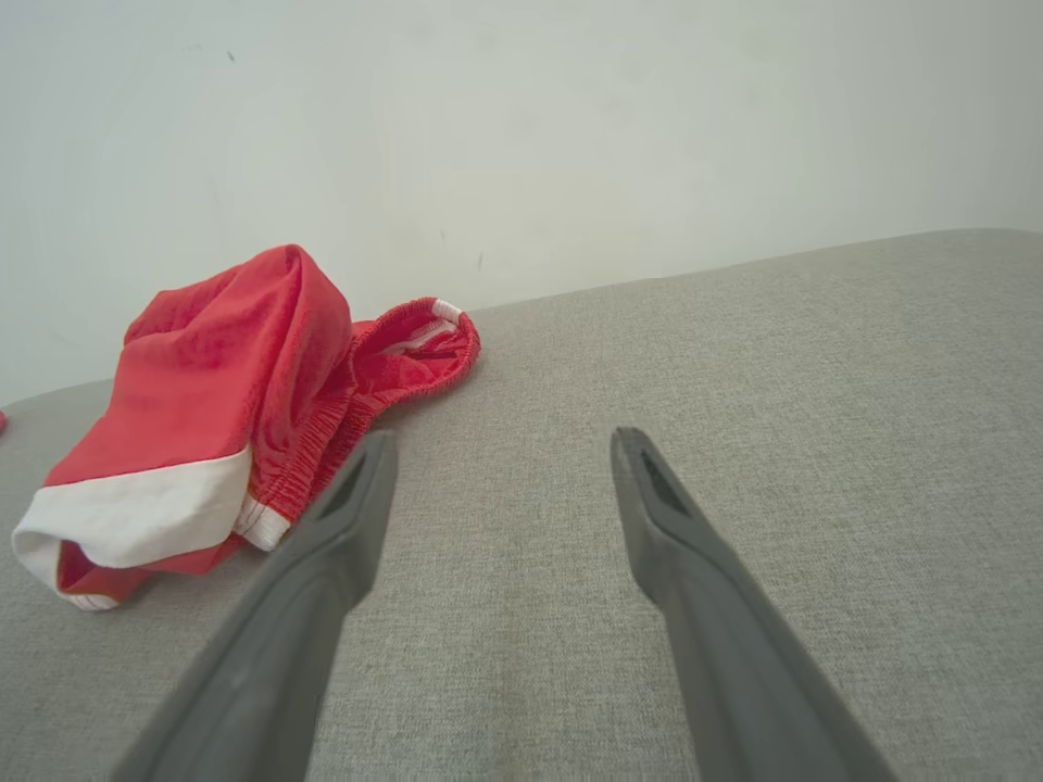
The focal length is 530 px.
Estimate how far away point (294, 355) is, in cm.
21.0
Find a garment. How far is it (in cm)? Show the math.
Pixel: (254, 387)
Edge pixels: (39, 579), (346, 304)
Size in the image = √((346 - 39)² + (579 - 304)²) = 412 px
True size ≈ 16.7 cm
Distance = focal length × true size / size in the image = 530 × 16.7 / 412 = 21.5 cm
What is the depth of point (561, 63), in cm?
49.0
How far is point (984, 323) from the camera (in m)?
0.27
